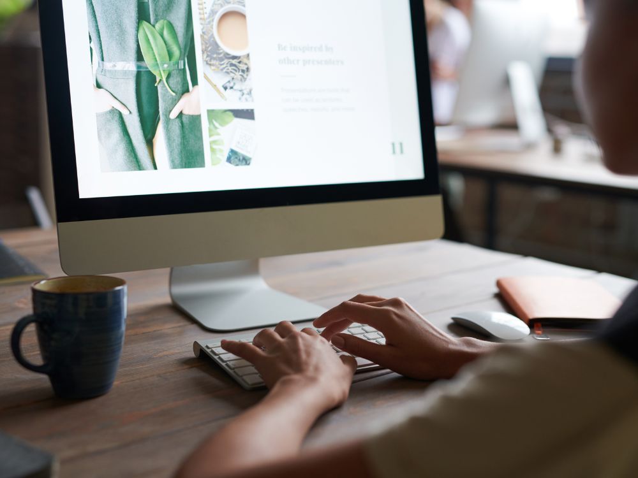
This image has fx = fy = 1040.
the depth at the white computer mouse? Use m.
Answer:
1.3
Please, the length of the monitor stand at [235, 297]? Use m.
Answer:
0.2
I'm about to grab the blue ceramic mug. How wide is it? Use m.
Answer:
0.1
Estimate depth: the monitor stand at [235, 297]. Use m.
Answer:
1.4
